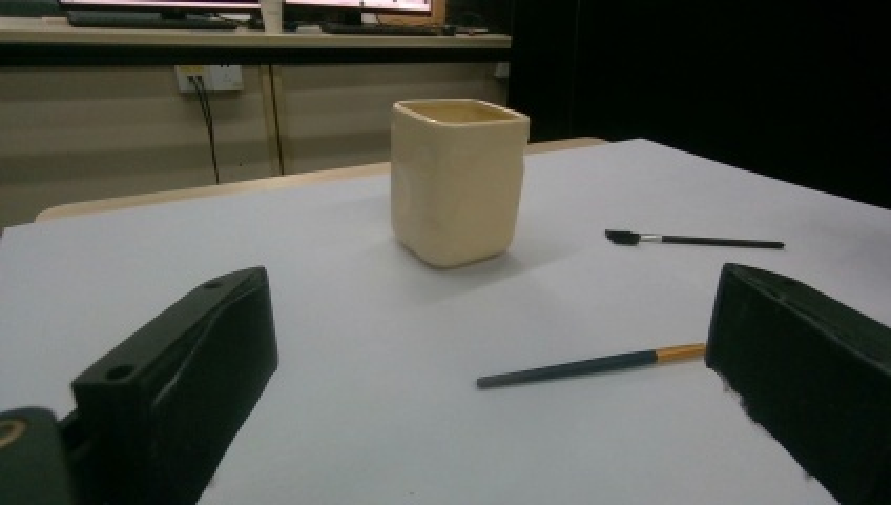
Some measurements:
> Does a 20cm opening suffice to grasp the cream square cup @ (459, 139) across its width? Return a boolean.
True
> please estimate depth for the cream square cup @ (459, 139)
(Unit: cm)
29.2
